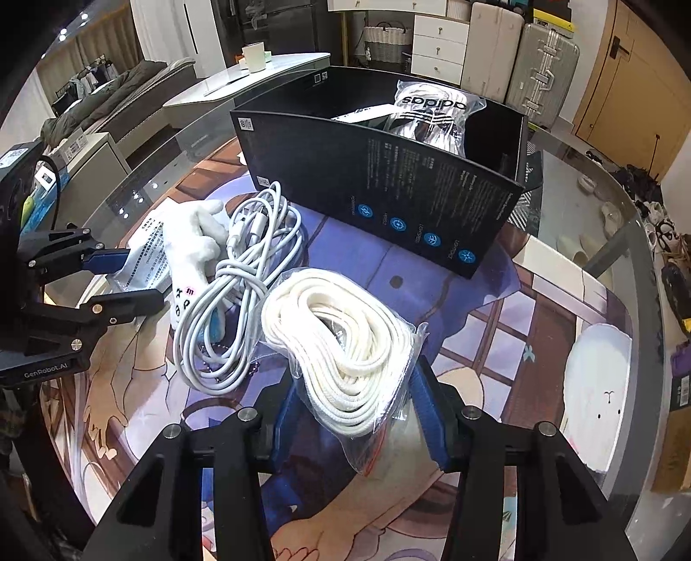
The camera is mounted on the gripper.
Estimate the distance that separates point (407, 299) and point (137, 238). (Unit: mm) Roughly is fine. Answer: Around 184 millimeters
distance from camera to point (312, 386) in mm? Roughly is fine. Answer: Around 93 millimeters
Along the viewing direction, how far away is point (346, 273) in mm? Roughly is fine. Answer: Around 153 millimeters
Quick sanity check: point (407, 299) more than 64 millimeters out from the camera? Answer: Yes
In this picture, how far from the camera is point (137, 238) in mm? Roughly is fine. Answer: Around 131 millimeters
